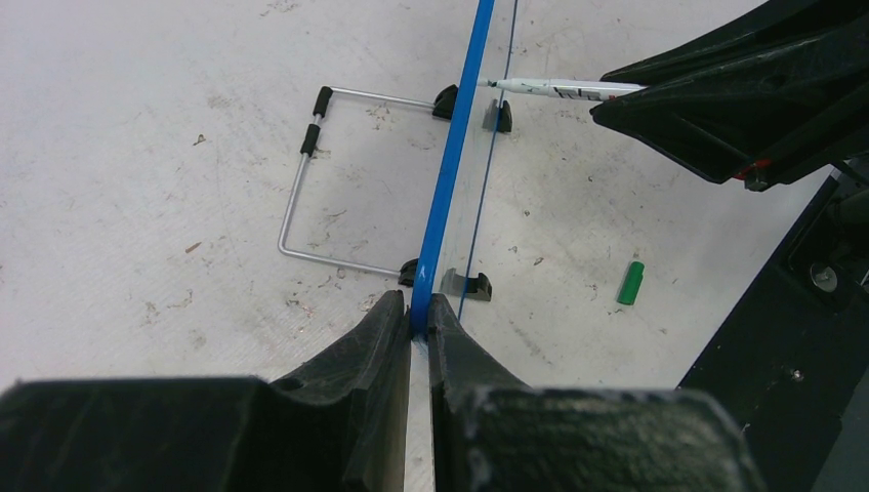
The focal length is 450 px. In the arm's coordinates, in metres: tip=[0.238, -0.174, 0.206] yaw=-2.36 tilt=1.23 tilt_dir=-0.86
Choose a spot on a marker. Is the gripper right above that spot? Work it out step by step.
Marker: pixel (556, 87)
Where the gripper would land: (416, 301)
Offset right in the picture ≈ 0.081 m
Offset up in the picture ≈ 0.133 m
Picture right, in the arm's axes = (cos(yaw), sin(yaw)) = (cos(-2.36), sin(-2.36)) = (-0.710, -0.704)
Picture up, in the arm's axes = (-sin(yaw), cos(yaw)) = (0.704, -0.710)
Move = offset right × picture right + offset up × picture up = 0.081 × (-0.710, -0.704) + 0.133 × (0.704, -0.710) = (0.036, -0.151) m
Target = tip + move = (0.238, -0.174) + (0.036, -0.151) = (0.274, -0.325) m
Length of the move = √(0.036² + (-0.151)²) = 0.155 m
Lined up (within 0.02 m)? 0.155 ≥ 0.02, so no
